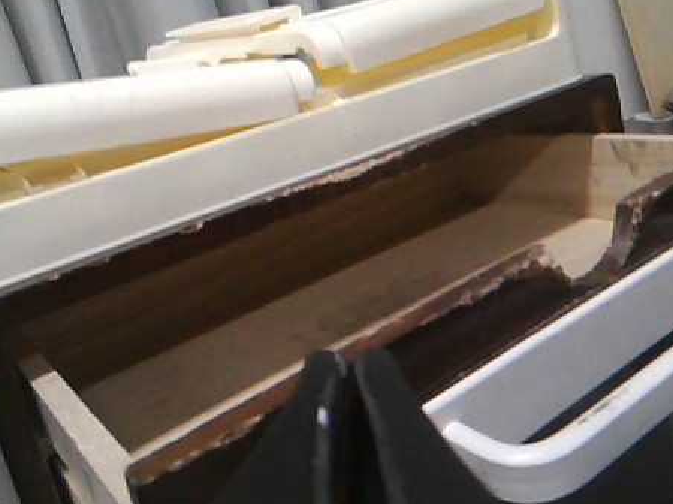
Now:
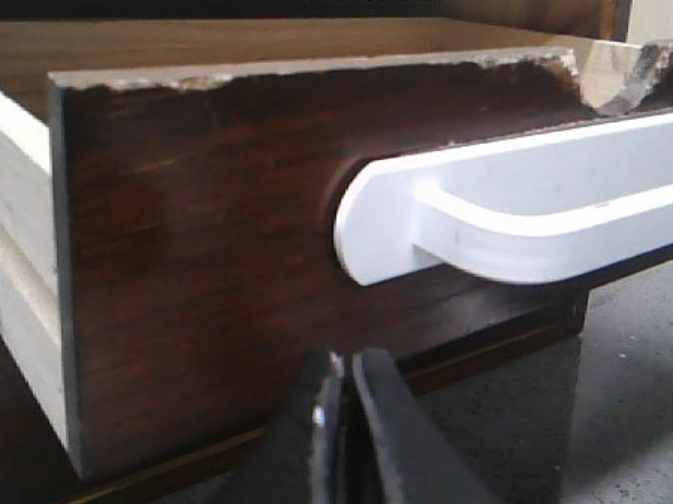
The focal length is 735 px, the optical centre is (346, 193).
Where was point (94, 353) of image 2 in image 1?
out of view
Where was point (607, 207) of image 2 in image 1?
[606, 405]
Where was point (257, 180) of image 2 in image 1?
hidden
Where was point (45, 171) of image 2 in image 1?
out of view
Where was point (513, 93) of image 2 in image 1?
[503, 310]
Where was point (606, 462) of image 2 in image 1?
out of view
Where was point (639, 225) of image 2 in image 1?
[639, 411]
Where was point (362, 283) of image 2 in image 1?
out of view
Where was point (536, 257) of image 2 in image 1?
[551, 480]
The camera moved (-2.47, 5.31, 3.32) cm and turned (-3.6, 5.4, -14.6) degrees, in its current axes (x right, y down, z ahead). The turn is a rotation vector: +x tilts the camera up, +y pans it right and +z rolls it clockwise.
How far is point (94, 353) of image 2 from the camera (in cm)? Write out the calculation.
Match in image 1: out of view, so can't triangulate
Estimated depth ~ 13.9 cm
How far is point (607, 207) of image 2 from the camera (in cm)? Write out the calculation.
Match in image 1: (606, 405)
Lens distortion: small
Without the rotation = (606, 405) rotated by (3.6, -5.4, 14.6) degrees = (474, 399)
Parallax in y = 399 - 207 = 192 px
Pixels from centre = 399 - 193 = 206 px
Depth = (focal length * move down - pixels from centre * move ahead) / parallax = (735 * 5.31 - 206 * 3.32) / 192 = (3902.85 - 683.92) / 192 = 3218.93 / 192 = 16.8 cm
